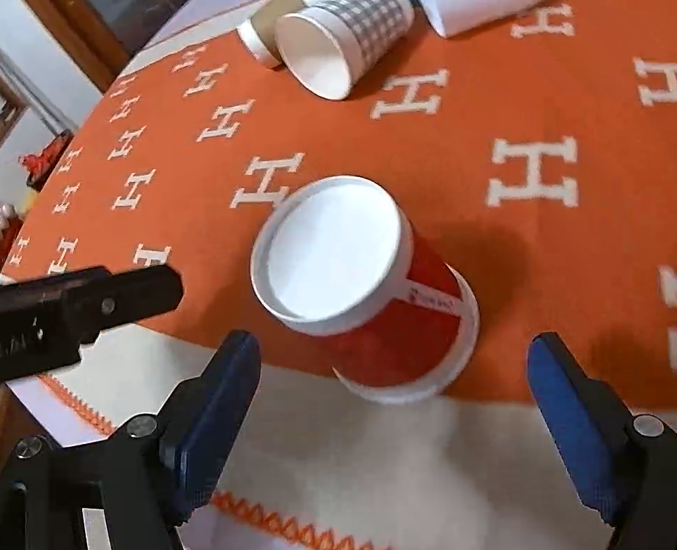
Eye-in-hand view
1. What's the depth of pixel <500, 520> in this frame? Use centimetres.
14.0 cm
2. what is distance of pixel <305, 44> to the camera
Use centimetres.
28.8 cm
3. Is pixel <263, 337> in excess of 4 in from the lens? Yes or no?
Yes
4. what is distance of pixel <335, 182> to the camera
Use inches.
5.8 in
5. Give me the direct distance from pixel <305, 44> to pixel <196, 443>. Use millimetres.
290 mm
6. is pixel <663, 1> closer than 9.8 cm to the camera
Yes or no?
No
